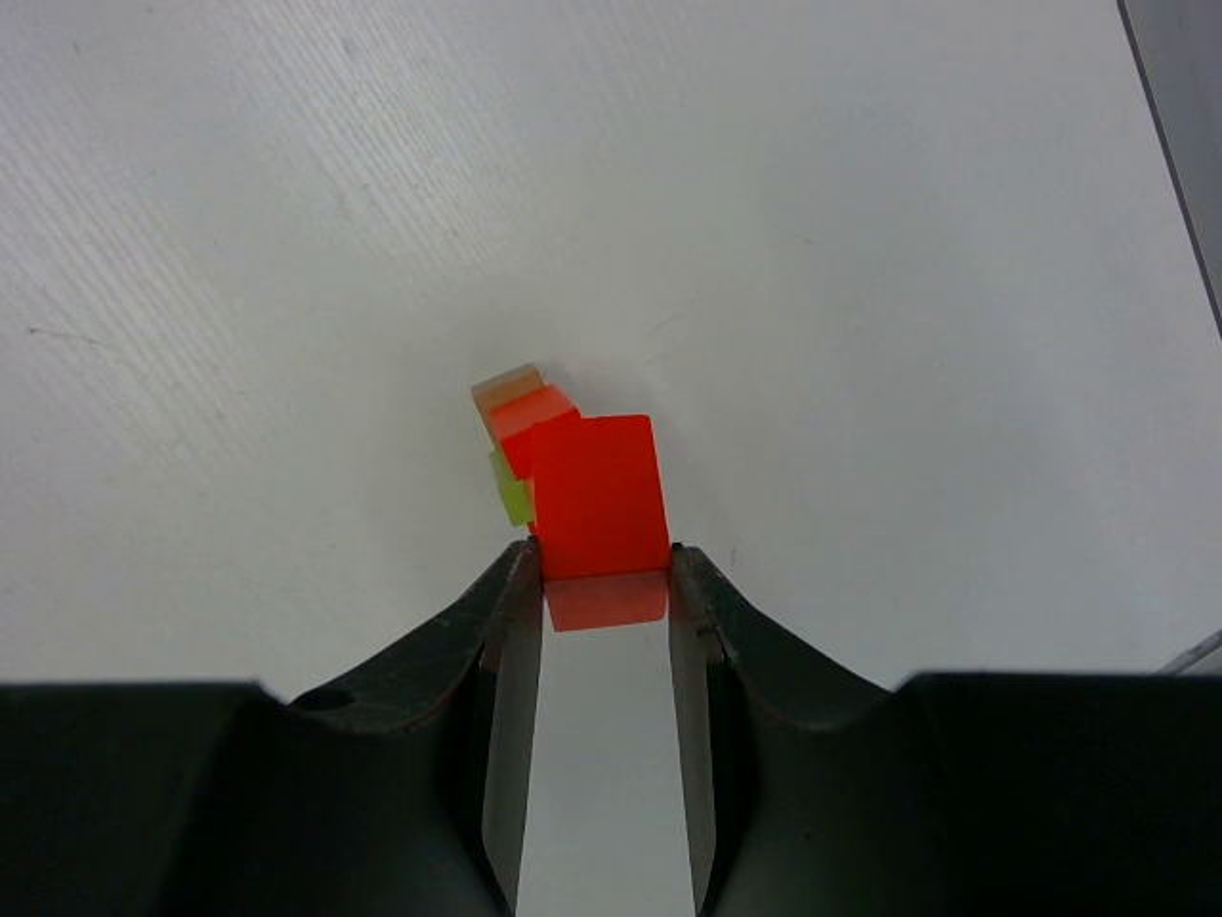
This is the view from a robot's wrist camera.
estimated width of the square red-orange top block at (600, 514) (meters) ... 0.026
